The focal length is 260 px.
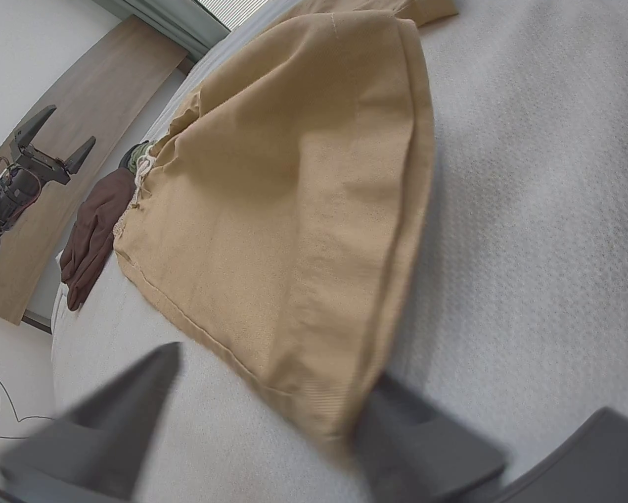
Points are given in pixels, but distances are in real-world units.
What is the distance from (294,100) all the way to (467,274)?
9.2 centimetres

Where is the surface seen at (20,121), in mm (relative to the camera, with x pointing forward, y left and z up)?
(472, 1095, 464)

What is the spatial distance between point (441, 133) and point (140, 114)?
125.1cm

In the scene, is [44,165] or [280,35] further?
[44,165]

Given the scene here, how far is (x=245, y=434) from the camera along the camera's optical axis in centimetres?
9.2

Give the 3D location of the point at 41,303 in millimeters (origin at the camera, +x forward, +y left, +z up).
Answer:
(595, 953, -240)

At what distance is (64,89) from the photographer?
22.67 inches

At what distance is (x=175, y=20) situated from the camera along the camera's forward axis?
0.80 metres

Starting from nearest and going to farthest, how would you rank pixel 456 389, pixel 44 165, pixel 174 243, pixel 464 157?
pixel 456 389, pixel 464 157, pixel 174 243, pixel 44 165

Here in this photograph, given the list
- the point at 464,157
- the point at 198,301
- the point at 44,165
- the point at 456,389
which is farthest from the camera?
the point at 44,165

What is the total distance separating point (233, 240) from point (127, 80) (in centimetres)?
125.3

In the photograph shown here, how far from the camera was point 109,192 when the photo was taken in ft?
1.42

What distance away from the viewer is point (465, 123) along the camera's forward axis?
9.0 cm

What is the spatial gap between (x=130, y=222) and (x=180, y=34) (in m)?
1.23

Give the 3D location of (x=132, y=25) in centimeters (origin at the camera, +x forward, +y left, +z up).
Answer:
(75.6, 85.6, 112.9)

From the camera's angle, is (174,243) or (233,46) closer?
(174,243)

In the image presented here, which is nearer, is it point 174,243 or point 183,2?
point 174,243

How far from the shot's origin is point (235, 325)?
122 millimetres

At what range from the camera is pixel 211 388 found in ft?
0.37

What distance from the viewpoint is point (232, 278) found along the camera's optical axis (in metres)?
0.14

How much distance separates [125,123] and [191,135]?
3.507 feet

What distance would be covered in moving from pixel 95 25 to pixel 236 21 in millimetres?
752

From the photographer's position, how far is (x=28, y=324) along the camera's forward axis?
0.54 meters
